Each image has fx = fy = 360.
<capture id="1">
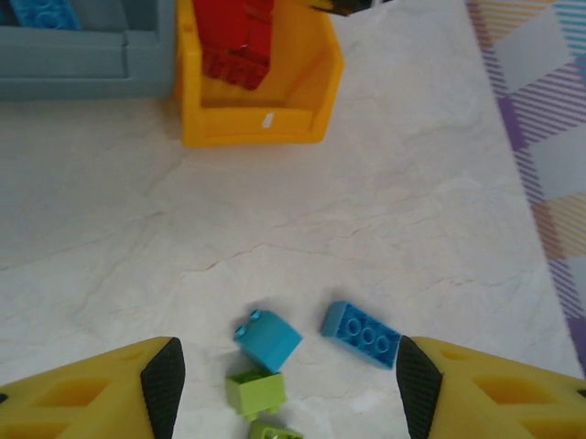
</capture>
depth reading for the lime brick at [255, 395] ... 23.0 centimetres
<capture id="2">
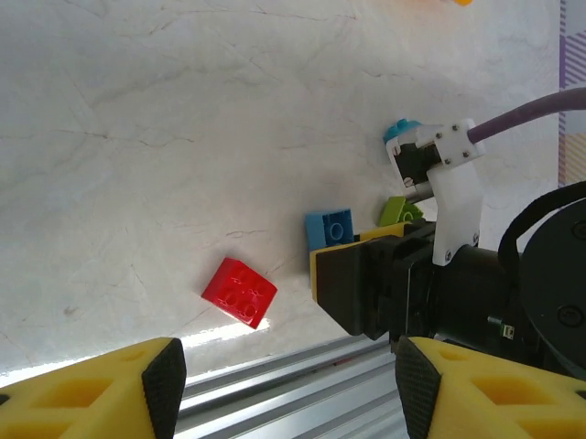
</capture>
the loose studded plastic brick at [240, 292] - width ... 3.1 centimetres
